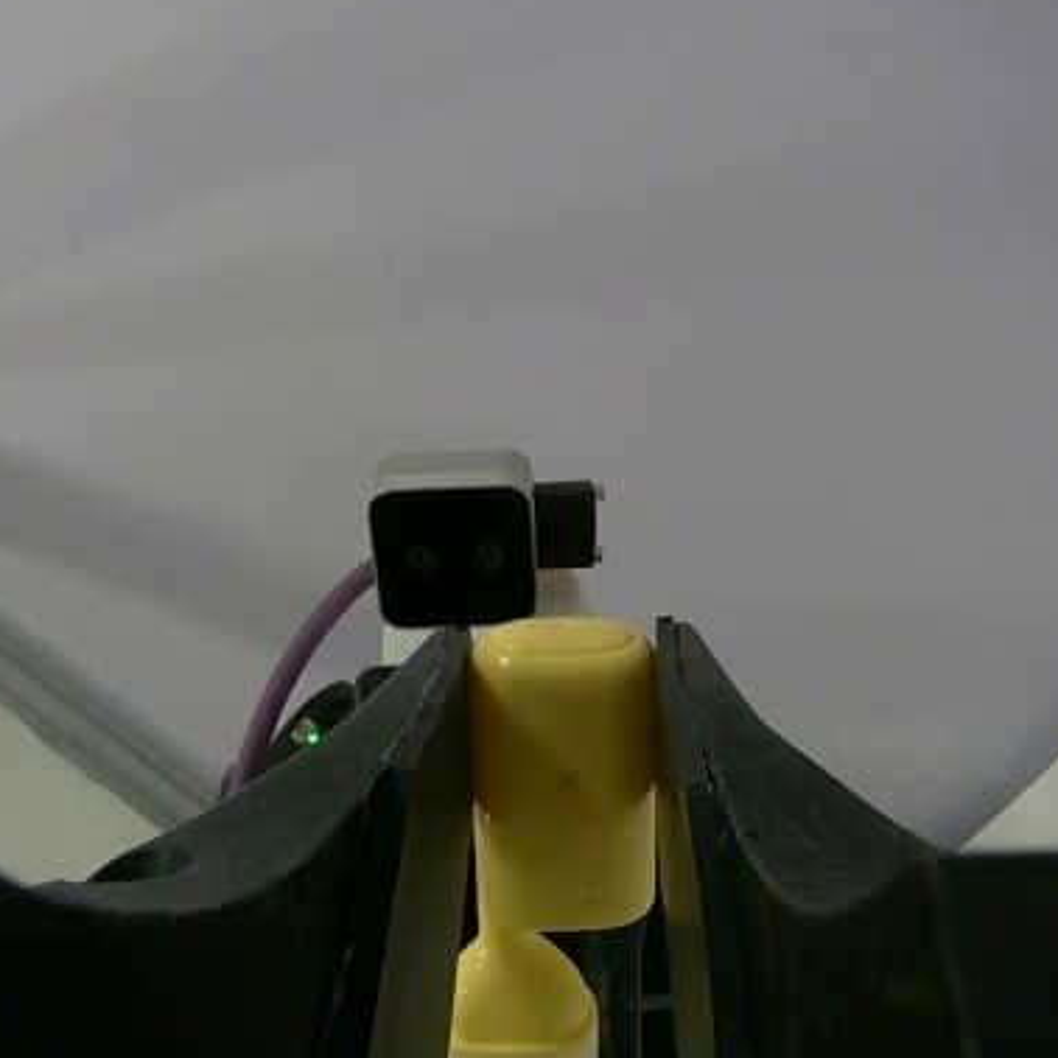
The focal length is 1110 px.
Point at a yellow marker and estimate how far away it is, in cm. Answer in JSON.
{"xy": [561, 684], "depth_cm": 13.1}
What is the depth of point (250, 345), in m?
0.74
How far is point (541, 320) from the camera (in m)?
0.70
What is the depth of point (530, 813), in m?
0.14
